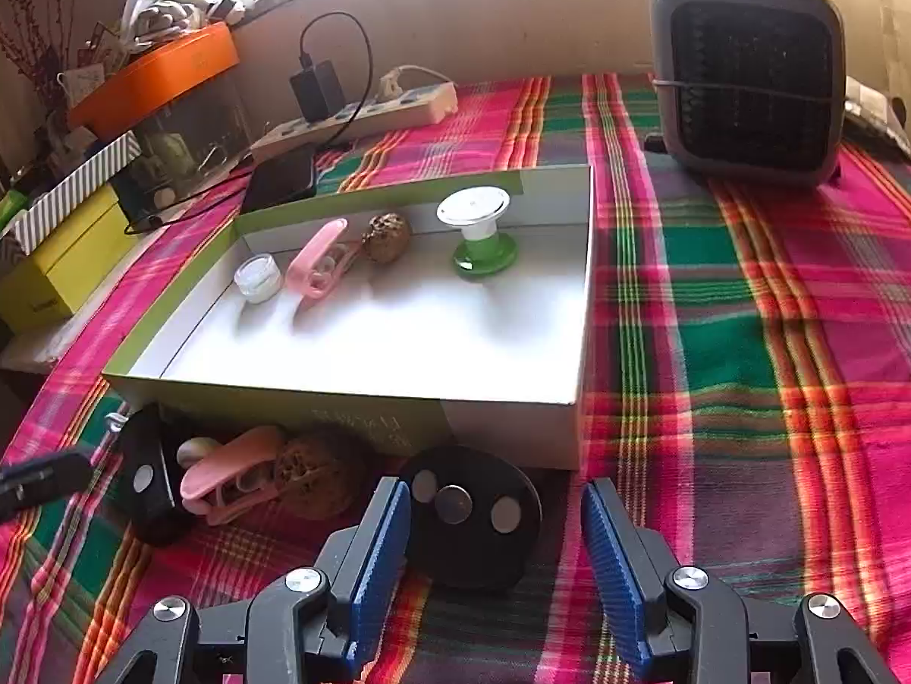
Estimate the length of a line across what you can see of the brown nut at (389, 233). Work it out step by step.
True span ≈ 2.9 cm
Edges: (374, 262), (400, 214)
Apparent span = √((400 − 374)² + (262 − 214)²) = 55 px
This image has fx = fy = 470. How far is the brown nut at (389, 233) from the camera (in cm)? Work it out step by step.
Distance from the camera = focal length × true span / apparent span = 470 × 2.9 / 55 = 24.8 cm
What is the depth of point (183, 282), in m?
0.240
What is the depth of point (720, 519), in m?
0.125
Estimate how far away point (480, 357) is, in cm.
18.6
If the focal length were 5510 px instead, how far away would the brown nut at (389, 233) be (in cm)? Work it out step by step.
Distance from the camera = focal length × true span / apparent span = 5510 × 2.9 / 55 = 290.5 cm
